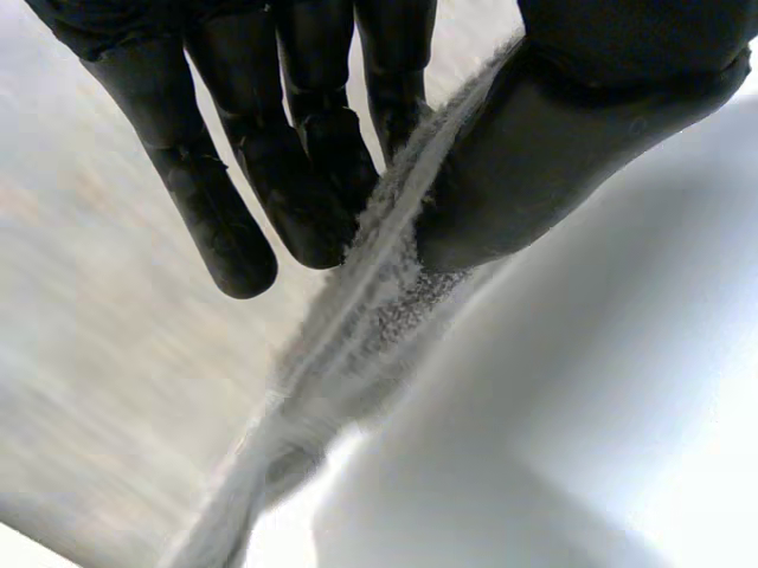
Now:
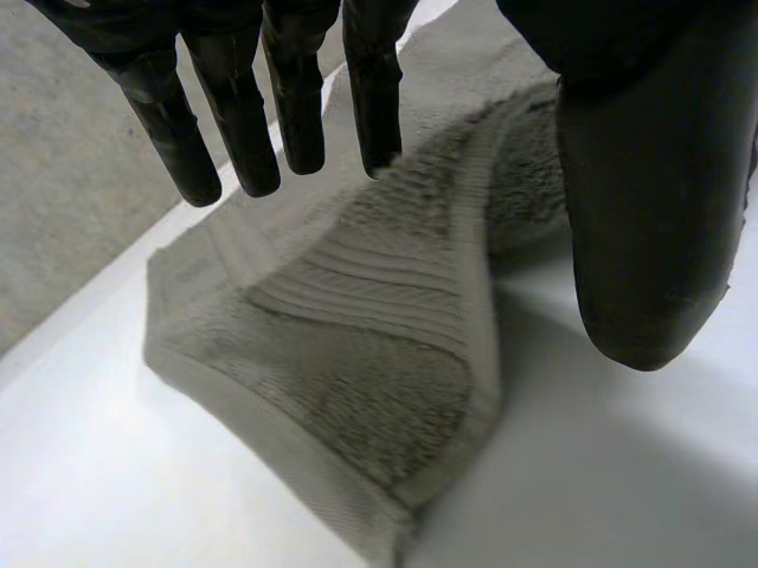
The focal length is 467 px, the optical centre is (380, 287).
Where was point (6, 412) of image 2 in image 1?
out of view
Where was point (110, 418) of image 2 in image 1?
out of view
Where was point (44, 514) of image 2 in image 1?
out of view
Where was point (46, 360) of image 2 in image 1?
out of view
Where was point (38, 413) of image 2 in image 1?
out of view
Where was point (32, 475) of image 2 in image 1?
out of view
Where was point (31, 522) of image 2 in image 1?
out of view
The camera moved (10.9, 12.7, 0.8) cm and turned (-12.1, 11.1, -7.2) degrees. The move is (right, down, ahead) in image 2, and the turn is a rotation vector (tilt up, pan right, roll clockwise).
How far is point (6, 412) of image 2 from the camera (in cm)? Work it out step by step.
In image 1: out of view, so can't triangulate
Depth by eye ≈ 40.9 cm
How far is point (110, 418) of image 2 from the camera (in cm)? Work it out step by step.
In image 1: out of view, so can't triangulate
Depth by eye ≈ 28.3 cm
